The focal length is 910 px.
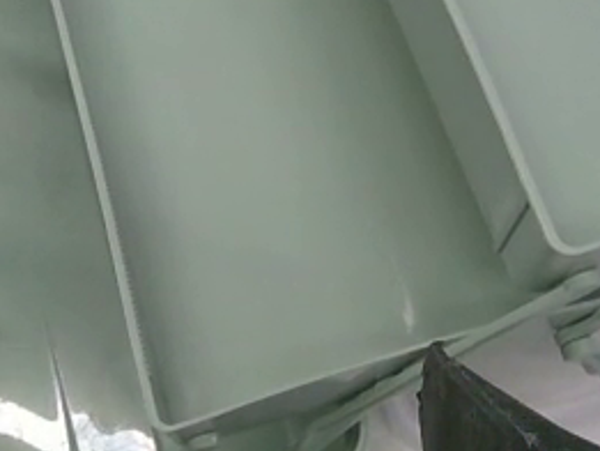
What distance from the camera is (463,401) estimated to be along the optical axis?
0.12 metres

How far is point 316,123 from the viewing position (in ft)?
1.26

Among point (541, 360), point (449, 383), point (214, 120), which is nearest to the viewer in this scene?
point (449, 383)

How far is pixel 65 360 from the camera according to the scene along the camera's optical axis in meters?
0.46

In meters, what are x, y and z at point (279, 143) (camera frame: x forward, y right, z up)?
(0.378, -0.009, 0.034)

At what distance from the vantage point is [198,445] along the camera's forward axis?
30.6cm

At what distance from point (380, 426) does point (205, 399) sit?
0.15m

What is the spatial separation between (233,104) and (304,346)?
10.9 cm

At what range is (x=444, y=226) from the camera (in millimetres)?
368

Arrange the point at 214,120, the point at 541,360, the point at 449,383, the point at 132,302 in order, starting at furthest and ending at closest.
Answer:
1. the point at 541,360
2. the point at 214,120
3. the point at 132,302
4. the point at 449,383

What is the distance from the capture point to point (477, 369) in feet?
1.55

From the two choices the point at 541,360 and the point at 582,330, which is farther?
the point at 541,360

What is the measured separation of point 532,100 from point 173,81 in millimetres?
151

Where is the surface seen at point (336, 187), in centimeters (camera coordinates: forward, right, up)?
(37.2, 1.4, 1.5)

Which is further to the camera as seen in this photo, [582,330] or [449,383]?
[582,330]

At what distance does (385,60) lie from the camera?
0.40m

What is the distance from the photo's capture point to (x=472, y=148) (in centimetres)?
29.0

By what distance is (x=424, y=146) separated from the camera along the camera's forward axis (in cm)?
38.1

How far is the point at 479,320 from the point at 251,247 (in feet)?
0.30

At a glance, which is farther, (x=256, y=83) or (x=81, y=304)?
(x=81, y=304)

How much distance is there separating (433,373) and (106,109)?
0.875 feet

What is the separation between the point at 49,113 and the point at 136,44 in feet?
0.49

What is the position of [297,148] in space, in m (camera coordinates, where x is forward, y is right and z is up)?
(0.378, -0.002, 0.032)
